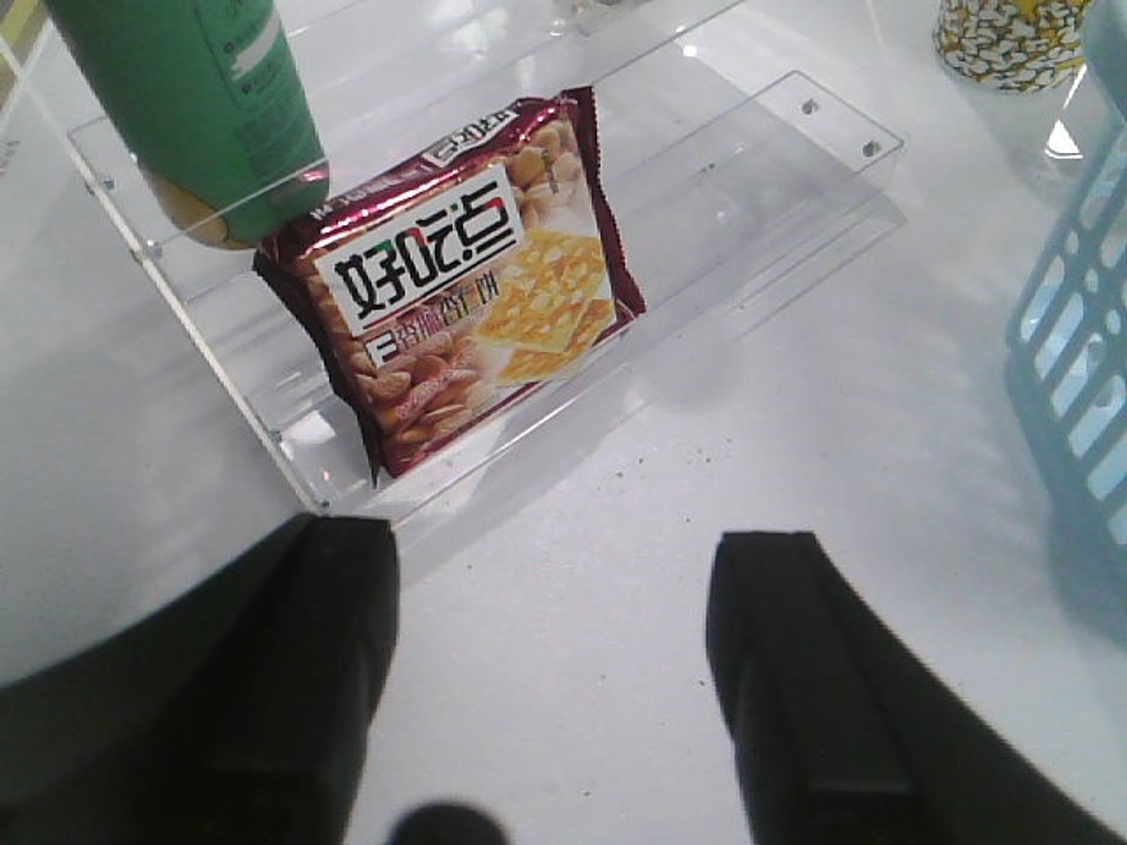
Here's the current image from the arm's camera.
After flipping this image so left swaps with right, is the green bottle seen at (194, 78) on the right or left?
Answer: Right
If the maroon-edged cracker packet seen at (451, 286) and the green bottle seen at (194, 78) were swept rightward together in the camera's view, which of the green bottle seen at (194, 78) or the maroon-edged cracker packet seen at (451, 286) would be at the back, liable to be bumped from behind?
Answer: The green bottle
